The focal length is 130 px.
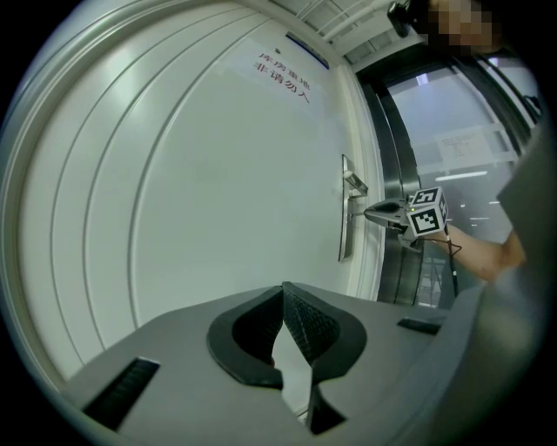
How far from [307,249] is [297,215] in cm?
7.8

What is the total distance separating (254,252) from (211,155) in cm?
16.6

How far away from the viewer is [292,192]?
0.258 metres

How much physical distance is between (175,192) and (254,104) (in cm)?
23.0

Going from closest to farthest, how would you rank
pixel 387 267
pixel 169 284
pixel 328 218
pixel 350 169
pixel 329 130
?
pixel 169 284 → pixel 328 218 → pixel 329 130 → pixel 350 169 → pixel 387 267

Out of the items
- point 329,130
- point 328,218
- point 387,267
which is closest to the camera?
point 328,218

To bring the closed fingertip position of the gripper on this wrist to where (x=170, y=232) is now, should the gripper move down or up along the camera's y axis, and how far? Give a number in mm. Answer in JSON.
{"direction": "up", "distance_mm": 41}

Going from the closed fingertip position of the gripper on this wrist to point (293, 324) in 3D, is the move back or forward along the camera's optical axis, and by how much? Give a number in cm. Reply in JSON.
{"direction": "back", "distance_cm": 2.3}

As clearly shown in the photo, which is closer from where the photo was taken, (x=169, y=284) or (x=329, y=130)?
(x=169, y=284)

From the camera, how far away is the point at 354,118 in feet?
1.470

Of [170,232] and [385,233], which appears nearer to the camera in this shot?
[170,232]

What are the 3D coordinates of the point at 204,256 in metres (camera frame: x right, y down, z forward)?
(-0.107, 0.048, 0.166)

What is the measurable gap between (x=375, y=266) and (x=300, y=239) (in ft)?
1.148

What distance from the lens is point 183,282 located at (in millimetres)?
146

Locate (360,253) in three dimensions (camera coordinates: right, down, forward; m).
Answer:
(0.259, 0.102, 0.383)

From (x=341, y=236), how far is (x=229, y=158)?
1.103 ft

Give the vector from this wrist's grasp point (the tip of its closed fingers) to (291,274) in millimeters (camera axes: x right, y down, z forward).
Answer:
(12, 50, 139)

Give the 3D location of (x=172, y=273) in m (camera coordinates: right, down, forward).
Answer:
(-0.145, 0.069, 0.139)

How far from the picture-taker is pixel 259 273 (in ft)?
0.695

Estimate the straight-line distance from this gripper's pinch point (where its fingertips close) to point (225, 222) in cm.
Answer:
12.8

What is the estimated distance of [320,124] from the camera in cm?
32.8

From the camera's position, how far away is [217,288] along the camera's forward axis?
0.172 meters

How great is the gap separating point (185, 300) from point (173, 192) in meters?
0.150

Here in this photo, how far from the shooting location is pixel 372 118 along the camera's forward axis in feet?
2.158

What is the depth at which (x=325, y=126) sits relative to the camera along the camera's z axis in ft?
1.115

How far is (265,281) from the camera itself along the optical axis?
21.7cm

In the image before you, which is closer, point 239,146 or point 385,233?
point 239,146
